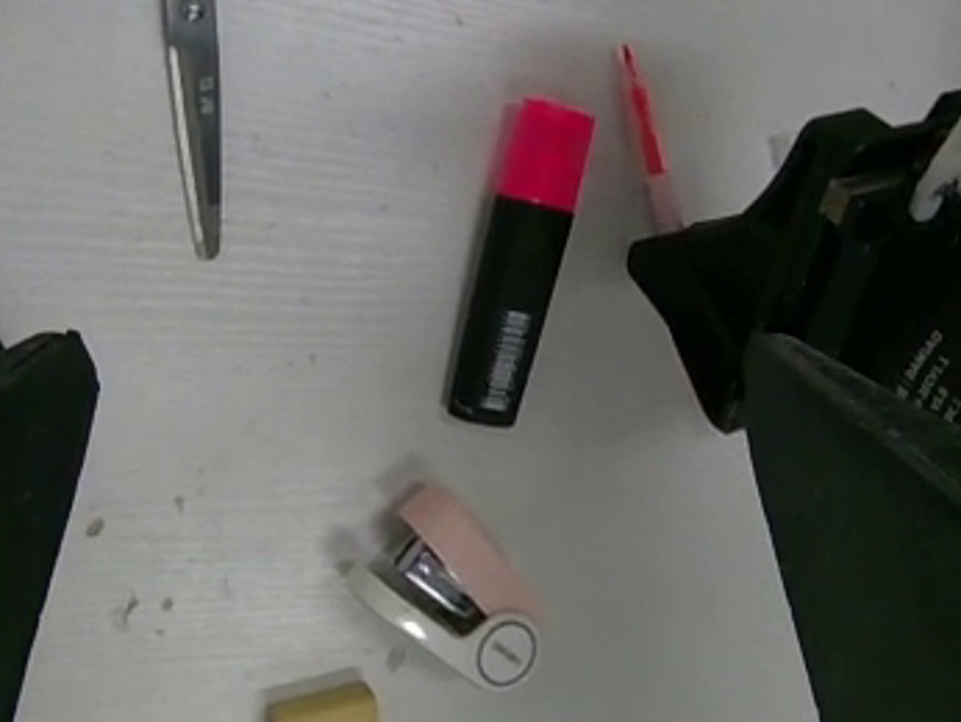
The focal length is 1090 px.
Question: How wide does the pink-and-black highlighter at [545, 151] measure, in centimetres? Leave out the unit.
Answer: 2.5

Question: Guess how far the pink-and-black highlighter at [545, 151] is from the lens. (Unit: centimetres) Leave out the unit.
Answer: 34.2

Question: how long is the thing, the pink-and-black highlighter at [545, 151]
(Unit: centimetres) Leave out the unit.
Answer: 10.5

